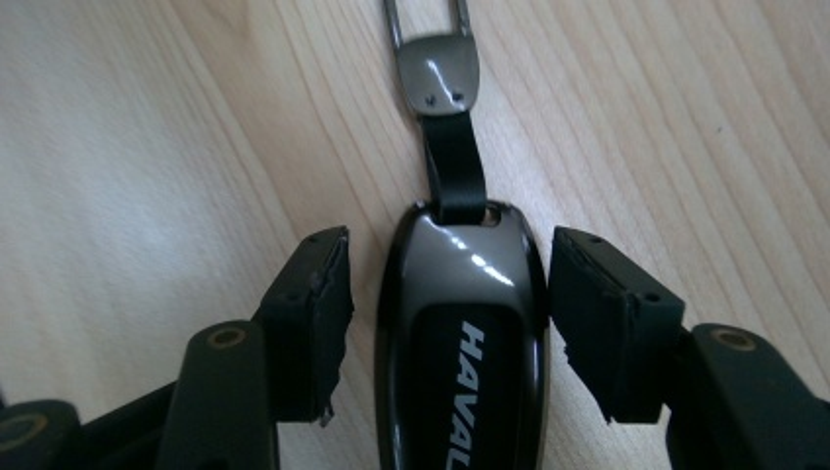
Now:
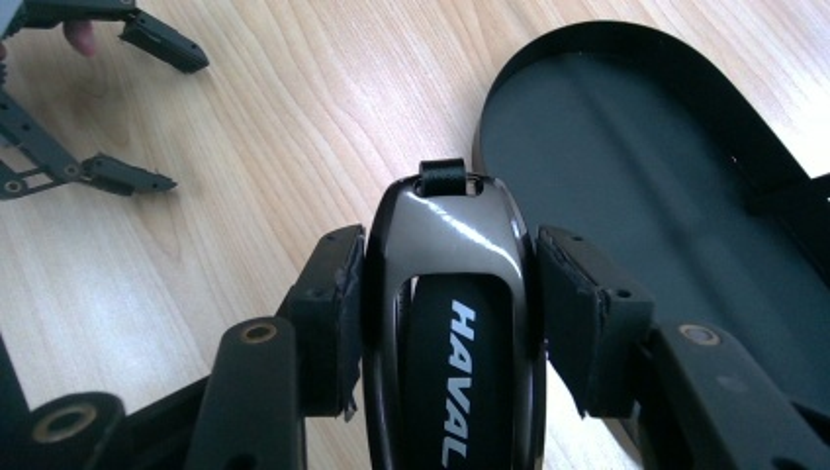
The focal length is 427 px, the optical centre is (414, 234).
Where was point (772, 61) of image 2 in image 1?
out of view
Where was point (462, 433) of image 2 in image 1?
moved
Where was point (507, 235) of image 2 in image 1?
moved
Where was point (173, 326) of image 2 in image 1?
[235, 169]
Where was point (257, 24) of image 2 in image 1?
out of view
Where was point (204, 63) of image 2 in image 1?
out of view
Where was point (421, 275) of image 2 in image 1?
moved
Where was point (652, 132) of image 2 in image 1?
out of view
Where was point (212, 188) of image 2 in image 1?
out of view
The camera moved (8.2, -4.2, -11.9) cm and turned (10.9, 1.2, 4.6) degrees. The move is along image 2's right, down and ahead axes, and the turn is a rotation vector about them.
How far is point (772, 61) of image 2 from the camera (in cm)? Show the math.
Match in image 1: out of view, so can't triangulate
Estimated depth ≈ 27.8 cm
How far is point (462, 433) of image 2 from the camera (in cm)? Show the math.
Match in image 1: it moved, so can't triangulate
Estimated depth ≈ 8.4 cm
